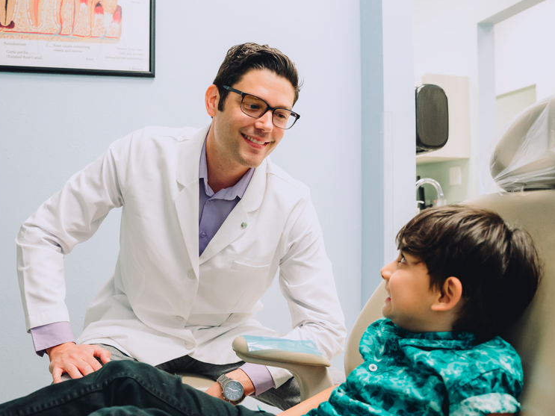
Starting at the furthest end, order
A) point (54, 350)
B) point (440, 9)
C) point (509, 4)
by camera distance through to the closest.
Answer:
point (440, 9), point (509, 4), point (54, 350)

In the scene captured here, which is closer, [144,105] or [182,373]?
[182,373]

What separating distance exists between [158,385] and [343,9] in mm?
1747

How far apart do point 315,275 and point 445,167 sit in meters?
2.80

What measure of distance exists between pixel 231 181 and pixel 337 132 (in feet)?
2.55

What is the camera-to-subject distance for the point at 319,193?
2015 millimetres

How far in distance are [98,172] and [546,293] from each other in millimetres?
1075

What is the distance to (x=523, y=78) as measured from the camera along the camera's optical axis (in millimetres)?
3988

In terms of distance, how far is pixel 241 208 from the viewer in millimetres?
1340

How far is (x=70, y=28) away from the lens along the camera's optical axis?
1.74 metres

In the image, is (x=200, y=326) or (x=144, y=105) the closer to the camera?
(x=200, y=326)

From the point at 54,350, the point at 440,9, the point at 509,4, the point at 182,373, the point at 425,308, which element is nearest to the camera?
the point at 425,308

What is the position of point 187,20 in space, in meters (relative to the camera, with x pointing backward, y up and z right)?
(-1.86, 0.71, -0.34)

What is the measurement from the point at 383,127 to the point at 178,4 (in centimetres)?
92

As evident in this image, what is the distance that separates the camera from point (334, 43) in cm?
205

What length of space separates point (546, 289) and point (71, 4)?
1731 millimetres

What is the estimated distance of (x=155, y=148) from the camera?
1.39 metres

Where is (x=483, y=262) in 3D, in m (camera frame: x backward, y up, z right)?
(-0.80, -0.09, 0.32)

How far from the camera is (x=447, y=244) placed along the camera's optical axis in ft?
2.71

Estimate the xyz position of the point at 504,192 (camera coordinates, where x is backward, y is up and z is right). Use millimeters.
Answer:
(-924, 28, 410)

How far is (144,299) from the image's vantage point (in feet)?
4.25

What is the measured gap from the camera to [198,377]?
1.22m
